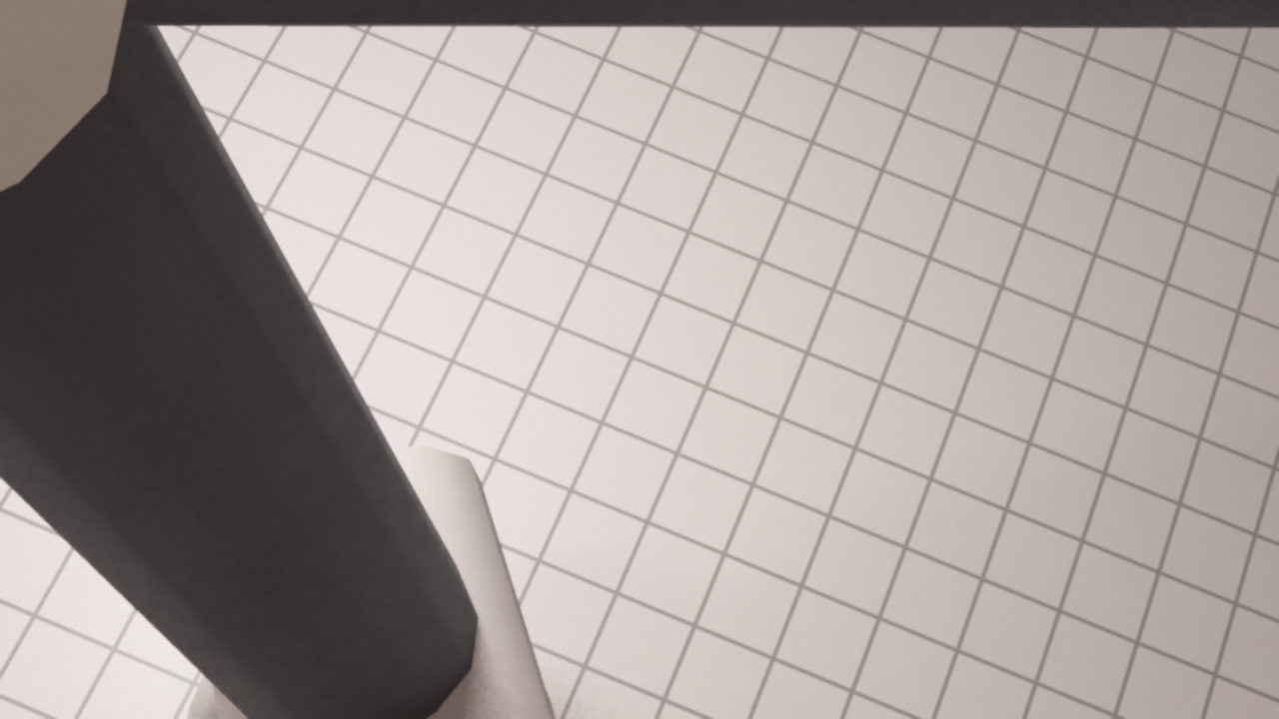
1. The surface at (120, 449) or the surface at (894, 245): which one is nearer the camera?
the surface at (120, 449)
2. Please tell me the depth of the surface at (1020, 188) as seen from the camera. Give it in inches.
40.6 in
3. Tell me which of the surface at (512, 610) and the surface at (0, 69) sits nearer to the lens.
the surface at (0, 69)
4. Please determine how far apart the surface at (894, 245) and the surface at (120, 449) are. Give it in inches.
23.2 in
5. Relative to the camera, is the surface at (254, 636) farther off than the surface at (939, 349)? Return a boolean.
false
